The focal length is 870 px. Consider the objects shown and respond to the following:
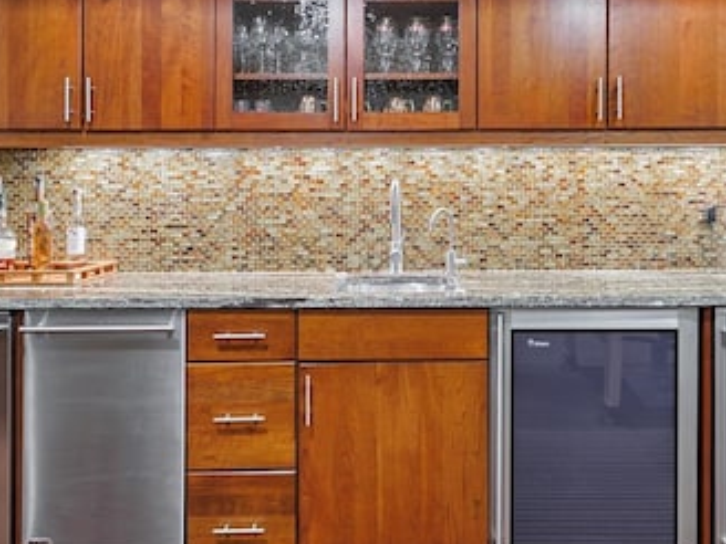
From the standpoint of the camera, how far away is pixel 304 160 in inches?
133

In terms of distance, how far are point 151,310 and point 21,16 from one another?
1.17 m

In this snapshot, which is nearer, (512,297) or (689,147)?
(512,297)

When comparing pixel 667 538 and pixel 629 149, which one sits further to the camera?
pixel 629 149

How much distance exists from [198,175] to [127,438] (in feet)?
3.62

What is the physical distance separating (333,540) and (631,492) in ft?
3.02

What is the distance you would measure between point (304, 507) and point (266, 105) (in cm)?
135

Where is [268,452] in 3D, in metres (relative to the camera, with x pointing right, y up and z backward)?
(-0.28, -0.54, -2.72)

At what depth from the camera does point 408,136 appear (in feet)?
9.85

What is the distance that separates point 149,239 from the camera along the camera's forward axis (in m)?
3.43

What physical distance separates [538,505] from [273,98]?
1611 millimetres

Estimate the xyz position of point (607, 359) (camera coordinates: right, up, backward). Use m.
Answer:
(0.75, -0.26, -2.65)

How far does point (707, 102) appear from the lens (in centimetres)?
292

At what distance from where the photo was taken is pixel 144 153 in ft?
11.2

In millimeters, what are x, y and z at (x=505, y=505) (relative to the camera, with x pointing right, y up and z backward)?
(436, -705, -2686)

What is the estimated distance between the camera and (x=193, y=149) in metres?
3.34

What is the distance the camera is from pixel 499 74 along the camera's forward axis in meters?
2.96

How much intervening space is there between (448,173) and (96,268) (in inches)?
53.3

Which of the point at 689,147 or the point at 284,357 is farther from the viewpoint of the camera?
the point at 689,147

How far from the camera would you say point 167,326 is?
269 centimetres

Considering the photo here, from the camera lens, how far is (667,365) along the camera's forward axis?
104 inches
